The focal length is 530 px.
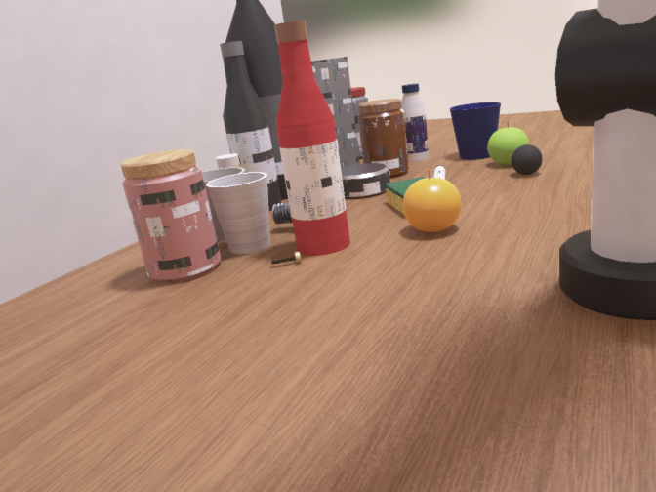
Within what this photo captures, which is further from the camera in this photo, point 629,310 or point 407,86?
point 407,86

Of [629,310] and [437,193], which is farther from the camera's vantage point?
[437,193]

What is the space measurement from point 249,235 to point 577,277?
0.34m

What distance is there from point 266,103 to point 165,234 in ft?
1.04

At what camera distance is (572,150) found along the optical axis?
858 mm

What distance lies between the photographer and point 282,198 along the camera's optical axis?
81.2 centimetres

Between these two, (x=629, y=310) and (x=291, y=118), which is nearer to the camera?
(x=629, y=310)

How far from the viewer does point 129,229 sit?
1110 mm

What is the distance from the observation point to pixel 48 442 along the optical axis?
12.70 inches

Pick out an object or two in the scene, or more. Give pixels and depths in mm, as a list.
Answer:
- jar (171, 215): 518 mm
- bottle (247, 120): 716 mm
- ball (526, 159): 729 mm

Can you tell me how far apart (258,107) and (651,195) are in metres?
0.52

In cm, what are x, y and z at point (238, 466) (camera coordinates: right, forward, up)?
(-4.7, 27.9, -11.6)

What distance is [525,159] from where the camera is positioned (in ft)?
2.39

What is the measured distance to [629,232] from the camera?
1.163 ft

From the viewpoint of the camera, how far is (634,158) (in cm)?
33.7

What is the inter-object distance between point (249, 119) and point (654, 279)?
532mm

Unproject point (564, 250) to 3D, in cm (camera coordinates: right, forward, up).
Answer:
(18.0, 39.7, -0.3)

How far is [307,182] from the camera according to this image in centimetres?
53.4
